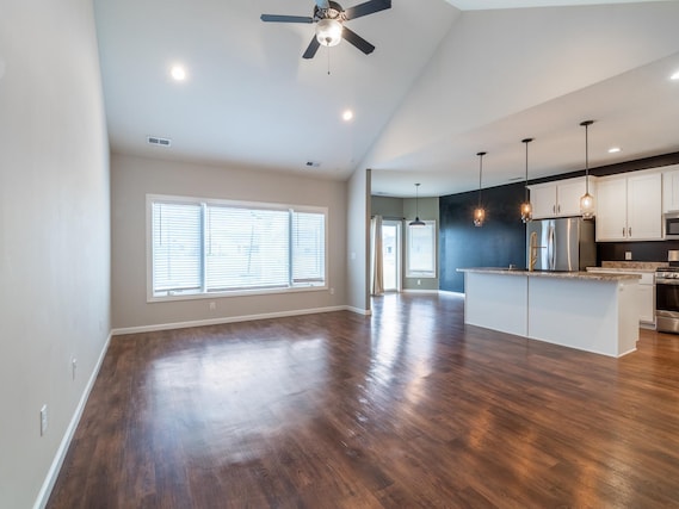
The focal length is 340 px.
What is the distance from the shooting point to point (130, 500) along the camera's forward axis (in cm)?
179

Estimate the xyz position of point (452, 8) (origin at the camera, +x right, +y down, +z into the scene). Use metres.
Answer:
(1.43, -3.09, 4.14)

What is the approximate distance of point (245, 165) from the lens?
613 centimetres

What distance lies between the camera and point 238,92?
4.55 m

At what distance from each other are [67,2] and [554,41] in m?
4.09

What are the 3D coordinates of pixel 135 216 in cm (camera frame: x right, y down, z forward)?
(-317, -60, 539)

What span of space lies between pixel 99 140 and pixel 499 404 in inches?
193

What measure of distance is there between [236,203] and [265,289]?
5.52 ft

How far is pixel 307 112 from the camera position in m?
5.12

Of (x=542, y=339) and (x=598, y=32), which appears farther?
(x=542, y=339)

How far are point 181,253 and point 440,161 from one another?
4.73 meters

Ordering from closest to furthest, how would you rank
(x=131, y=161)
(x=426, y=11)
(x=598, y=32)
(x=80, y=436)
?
(x=80, y=436)
(x=598, y=32)
(x=426, y=11)
(x=131, y=161)

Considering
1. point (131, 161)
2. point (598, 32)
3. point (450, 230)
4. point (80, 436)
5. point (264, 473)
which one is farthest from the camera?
point (450, 230)

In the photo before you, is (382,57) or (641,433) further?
(382,57)

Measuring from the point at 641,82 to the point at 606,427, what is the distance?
3.01 meters

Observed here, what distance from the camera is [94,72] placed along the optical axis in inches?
138

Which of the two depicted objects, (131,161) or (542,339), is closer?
(542,339)

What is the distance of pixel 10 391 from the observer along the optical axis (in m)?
1.44

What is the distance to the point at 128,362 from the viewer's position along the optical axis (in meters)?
3.98

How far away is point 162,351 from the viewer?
444 cm

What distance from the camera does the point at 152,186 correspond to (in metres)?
5.52

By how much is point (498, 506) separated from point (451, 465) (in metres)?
0.35

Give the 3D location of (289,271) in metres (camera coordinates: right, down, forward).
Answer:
(-0.99, 0.33, 6.74)
